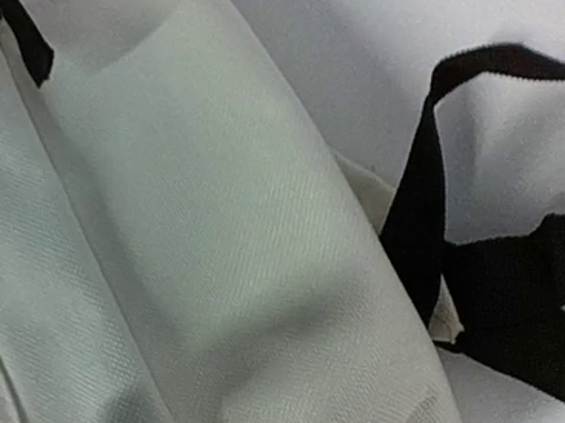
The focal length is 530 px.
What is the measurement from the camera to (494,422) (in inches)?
6.49

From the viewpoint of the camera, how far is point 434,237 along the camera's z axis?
0.16 meters

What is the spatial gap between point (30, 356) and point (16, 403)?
12 mm

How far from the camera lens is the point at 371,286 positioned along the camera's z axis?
0.11 metres

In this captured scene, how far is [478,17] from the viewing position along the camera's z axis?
0.16 metres

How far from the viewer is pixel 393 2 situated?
17.4 centimetres

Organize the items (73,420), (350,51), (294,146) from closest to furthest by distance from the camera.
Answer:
(73,420) < (294,146) < (350,51)

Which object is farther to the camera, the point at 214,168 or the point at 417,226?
the point at 417,226

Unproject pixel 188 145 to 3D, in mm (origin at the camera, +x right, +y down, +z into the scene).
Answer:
(-22, -16, 123)

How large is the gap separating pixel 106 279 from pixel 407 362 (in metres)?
0.07

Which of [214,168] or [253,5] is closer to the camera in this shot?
[214,168]

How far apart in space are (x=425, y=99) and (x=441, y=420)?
102 mm

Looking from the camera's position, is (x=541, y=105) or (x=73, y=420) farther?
(x=541, y=105)

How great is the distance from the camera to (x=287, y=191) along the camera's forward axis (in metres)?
0.12

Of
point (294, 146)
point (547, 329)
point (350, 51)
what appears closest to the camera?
point (294, 146)

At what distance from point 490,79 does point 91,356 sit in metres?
0.14

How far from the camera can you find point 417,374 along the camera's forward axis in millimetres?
108

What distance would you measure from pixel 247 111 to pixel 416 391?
7.4 cm

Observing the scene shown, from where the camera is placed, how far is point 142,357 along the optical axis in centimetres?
10.9

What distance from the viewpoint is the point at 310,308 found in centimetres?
10.9

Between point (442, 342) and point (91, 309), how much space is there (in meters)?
0.11

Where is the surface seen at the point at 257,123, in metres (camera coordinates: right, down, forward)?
(-0.006, -0.020, 0.123)

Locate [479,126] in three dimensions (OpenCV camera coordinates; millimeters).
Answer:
(64, -27, 163)
